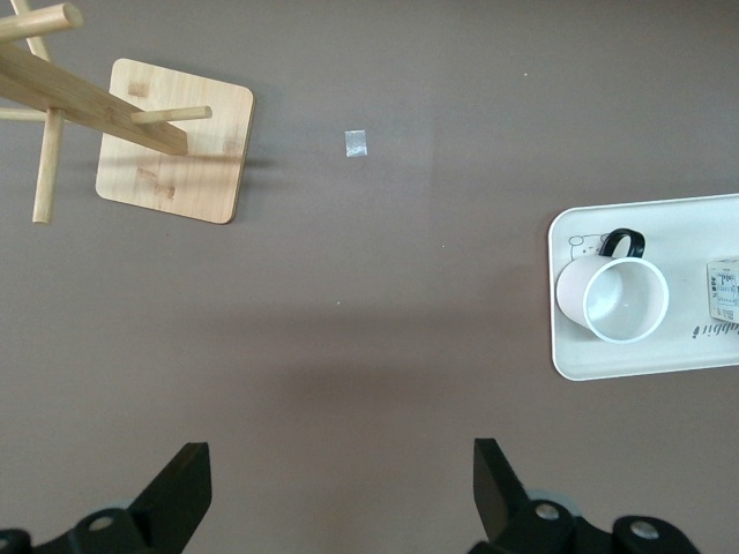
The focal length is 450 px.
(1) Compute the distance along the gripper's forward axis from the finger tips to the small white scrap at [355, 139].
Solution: Estimated 0.385m.
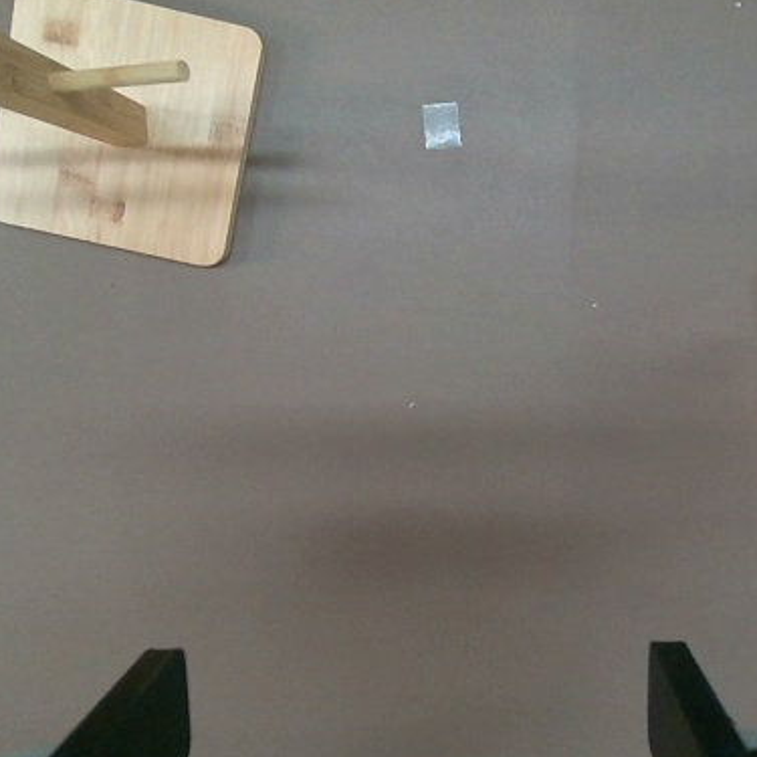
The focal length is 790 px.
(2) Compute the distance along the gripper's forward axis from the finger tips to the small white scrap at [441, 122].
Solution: Estimated 0.385m.
